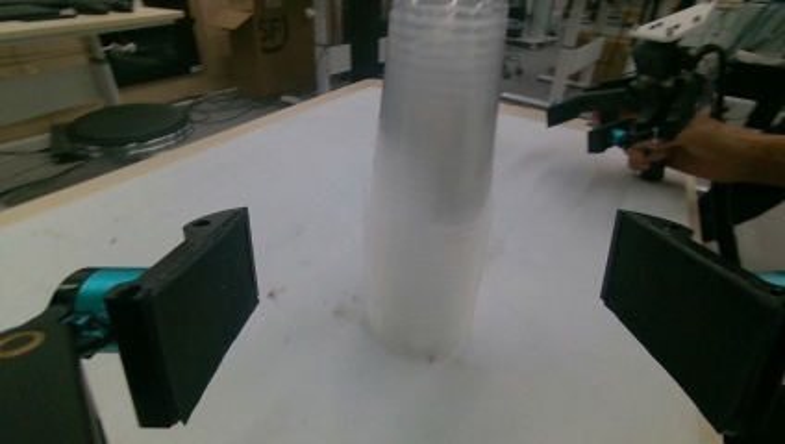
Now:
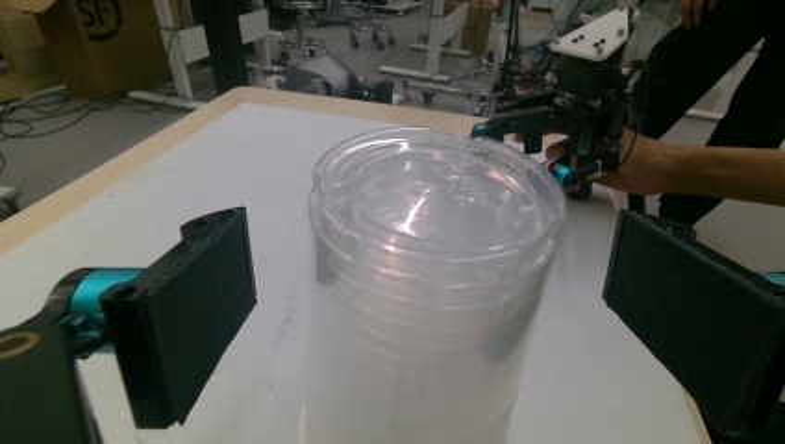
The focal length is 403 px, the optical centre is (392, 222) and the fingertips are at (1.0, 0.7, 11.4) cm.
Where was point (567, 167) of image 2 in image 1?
[624, 130]
